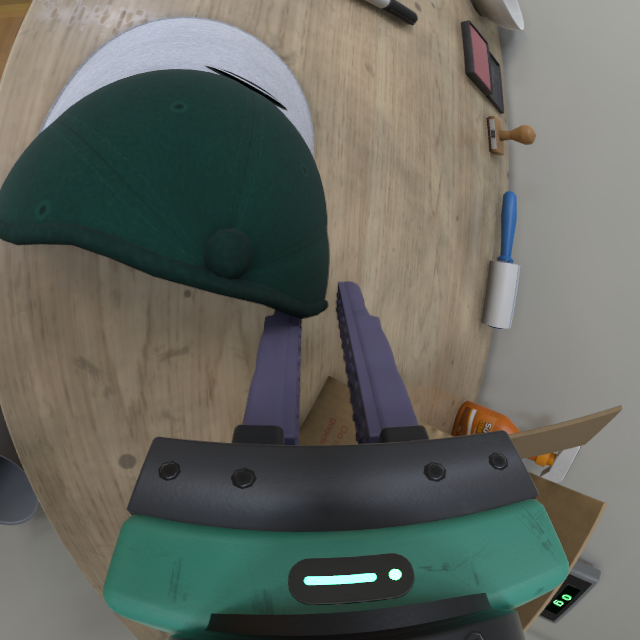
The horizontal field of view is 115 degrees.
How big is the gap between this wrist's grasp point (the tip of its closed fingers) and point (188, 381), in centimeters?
10.1

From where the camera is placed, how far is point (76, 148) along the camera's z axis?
0.07 m

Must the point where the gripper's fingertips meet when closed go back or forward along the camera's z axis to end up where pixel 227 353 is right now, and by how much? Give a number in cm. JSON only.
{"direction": "forward", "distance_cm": 3.7}

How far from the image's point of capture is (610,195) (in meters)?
0.34

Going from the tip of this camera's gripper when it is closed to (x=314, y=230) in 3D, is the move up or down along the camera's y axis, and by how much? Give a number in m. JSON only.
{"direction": "up", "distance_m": 0.021}

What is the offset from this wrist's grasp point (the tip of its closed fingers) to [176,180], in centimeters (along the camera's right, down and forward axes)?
(-3.8, -2.4, -9.4)

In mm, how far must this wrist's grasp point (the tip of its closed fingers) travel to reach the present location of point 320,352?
100

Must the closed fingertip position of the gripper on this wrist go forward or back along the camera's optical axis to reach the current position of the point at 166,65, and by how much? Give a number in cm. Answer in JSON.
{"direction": "back", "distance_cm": 5.2}

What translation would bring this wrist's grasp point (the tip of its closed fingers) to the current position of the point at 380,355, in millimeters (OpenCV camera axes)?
(21, 25, -61)

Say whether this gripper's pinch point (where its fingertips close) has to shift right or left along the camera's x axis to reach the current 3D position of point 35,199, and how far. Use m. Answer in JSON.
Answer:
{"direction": "left", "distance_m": 0.081}

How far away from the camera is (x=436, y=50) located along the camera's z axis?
0.907 feet

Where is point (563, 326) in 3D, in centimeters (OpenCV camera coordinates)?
(41.2, 1.1, 43.2)

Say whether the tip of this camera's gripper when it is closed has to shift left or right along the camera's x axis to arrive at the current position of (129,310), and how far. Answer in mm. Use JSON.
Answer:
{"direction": "left", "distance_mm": 106}

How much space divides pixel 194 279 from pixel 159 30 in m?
0.17

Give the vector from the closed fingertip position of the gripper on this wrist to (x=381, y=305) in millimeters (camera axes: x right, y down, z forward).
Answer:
(58, -1, 130)

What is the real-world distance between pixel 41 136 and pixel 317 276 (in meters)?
0.12

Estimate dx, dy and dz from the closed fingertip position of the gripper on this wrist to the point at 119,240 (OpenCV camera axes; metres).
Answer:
(-0.049, -0.007, -0.100)

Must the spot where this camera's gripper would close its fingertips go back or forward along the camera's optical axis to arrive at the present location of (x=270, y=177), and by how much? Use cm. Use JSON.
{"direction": "back", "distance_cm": 7.5}

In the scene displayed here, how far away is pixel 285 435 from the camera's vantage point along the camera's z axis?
77 mm

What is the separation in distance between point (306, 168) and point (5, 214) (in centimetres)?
10.9
